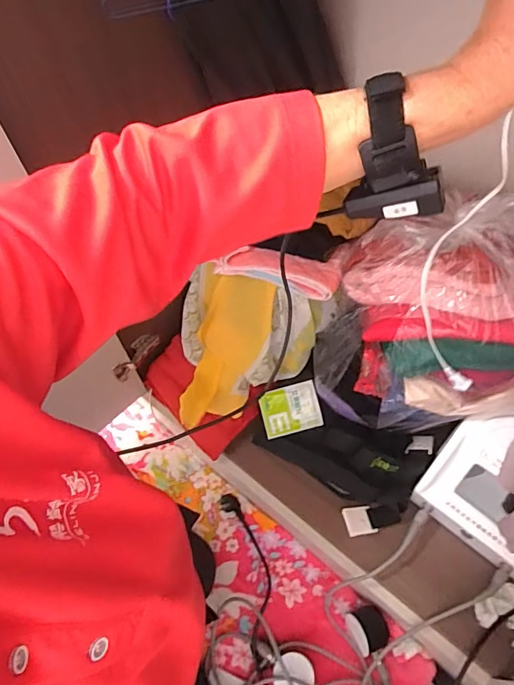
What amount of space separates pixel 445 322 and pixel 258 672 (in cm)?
65.0

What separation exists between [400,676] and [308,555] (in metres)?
0.23

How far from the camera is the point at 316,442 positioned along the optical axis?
85.8 centimetres

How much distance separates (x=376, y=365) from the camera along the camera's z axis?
2.515ft

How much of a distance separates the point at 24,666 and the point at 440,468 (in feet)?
2.24

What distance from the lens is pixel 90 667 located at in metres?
0.25

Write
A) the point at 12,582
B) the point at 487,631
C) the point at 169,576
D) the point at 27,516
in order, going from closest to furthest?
the point at 12,582 < the point at 27,516 < the point at 169,576 < the point at 487,631

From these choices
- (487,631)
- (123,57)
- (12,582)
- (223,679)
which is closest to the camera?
(12,582)

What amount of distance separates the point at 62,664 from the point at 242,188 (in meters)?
0.29

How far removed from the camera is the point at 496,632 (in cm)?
71.3

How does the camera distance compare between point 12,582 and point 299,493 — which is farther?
point 299,493

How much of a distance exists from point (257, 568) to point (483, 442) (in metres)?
0.47

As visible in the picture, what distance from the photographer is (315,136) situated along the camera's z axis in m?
0.29

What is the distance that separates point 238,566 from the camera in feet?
2.89

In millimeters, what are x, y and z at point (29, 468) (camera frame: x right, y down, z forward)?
(-121, 67, 245)

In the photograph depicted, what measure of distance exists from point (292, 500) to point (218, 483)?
0.630 ft

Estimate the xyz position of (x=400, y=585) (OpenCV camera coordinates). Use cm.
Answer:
(23.2, 39.3, 74.7)

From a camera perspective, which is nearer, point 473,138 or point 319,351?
point 473,138

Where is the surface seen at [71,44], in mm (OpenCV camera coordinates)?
(-233, -374, 579)

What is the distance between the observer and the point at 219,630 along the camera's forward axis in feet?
2.71

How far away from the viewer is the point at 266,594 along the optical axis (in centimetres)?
84.2

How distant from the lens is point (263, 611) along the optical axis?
80.9cm
